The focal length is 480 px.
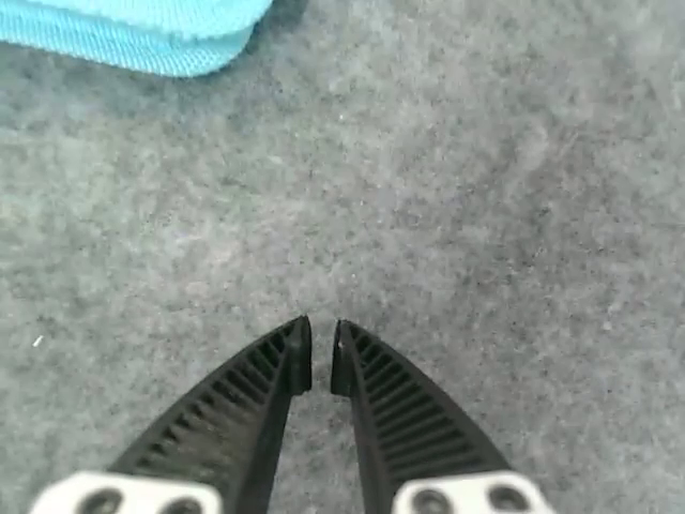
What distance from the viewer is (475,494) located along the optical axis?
0.236ft

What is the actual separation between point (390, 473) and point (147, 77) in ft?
0.391

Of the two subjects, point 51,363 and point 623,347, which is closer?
point 51,363

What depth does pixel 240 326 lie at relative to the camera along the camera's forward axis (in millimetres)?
133

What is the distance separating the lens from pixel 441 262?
0.142m

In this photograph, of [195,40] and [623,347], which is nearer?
[195,40]

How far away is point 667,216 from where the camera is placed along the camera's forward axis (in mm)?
153

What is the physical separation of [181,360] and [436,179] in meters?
0.088

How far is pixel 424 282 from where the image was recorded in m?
0.141

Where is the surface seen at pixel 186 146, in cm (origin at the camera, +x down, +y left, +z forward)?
(-3.1, 4.6, 13.4)

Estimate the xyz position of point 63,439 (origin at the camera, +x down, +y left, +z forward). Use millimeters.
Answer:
(47, 75, 125)

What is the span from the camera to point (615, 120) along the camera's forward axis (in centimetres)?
15.3

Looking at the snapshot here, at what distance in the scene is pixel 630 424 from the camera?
0.146 m

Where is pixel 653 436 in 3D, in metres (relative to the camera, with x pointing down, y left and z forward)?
(0.054, -0.091, 0.147)

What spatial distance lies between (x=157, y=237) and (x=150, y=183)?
0.015 meters

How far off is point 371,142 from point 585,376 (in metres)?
0.095

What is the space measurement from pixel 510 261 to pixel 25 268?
0.439ft

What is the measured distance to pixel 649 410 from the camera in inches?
5.80

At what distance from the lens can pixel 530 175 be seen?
148 millimetres
